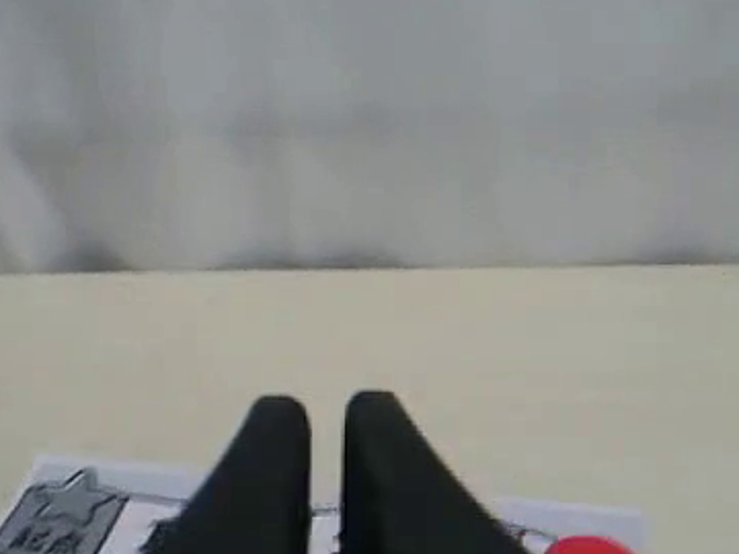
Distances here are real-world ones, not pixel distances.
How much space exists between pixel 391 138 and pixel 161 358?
20.8 cm

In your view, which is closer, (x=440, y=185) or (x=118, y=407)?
(x=118, y=407)

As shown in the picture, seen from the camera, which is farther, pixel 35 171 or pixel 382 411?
pixel 35 171

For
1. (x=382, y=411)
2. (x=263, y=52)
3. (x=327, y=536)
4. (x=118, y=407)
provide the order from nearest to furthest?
(x=382, y=411) < (x=327, y=536) < (x=118, y=407) < (x=263, y=52)

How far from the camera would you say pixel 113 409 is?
571mm

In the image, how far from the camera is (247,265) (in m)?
0.730

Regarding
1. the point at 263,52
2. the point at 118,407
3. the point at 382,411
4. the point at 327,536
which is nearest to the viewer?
the point at 382,411

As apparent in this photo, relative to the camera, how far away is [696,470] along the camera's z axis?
1.612 feet

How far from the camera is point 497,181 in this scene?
0.681m

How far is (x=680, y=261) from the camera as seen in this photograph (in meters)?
0.697

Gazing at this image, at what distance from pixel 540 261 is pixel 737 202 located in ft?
0.423

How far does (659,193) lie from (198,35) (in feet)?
1.042

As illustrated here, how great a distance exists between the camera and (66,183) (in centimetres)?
71.1

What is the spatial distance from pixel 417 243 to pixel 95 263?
24.1cm

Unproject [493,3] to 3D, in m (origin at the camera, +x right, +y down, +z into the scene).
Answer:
(0.076, -0.168, 0.622)

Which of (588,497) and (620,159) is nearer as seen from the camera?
(588,497)

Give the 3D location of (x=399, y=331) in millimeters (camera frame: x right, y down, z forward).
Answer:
(18, 33, 629)

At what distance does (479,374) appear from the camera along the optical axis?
0.579 m

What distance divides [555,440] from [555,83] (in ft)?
0.787

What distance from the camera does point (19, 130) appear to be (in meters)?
0.693

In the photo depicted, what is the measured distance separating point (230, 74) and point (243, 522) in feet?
1.966

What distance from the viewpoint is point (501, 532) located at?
0.286ft

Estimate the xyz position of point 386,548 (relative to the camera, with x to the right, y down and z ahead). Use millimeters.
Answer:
(1, 22, 83)
